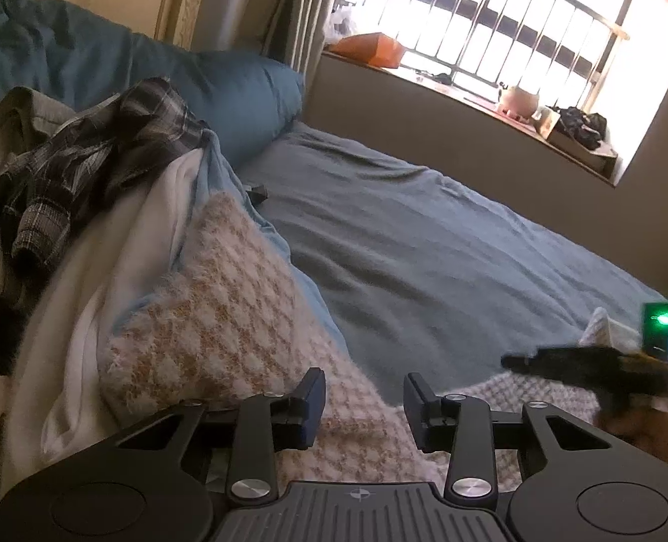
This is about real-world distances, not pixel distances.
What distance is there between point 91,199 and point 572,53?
2432 mm

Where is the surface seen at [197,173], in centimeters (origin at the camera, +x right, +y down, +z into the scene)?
(-8.5, -6.1, 21.6)

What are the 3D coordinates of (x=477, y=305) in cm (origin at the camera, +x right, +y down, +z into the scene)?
(20.4, 4.9, 50.4)

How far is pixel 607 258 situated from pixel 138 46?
1.89 m

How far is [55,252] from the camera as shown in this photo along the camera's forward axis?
0.518ft

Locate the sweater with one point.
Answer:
[220,314]

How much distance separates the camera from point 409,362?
1.282 ft

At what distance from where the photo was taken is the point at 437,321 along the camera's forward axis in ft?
1.49

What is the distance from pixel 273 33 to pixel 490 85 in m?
1.30

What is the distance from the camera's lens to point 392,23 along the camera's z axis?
184.1 centimetres

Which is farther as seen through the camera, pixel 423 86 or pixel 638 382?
pixel 423 86

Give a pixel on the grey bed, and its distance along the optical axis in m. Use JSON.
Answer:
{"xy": [435, 244], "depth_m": 0.605}

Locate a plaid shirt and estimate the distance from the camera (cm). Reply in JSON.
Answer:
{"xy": [76, 174], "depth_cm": 17.4}

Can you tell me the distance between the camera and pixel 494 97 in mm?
1788

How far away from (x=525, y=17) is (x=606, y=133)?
0.83 metres

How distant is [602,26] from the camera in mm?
1440

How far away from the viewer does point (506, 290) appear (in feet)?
1.84

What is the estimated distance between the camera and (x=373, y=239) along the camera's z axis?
562mm

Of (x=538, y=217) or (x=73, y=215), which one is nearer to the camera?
(x=73, y=215)
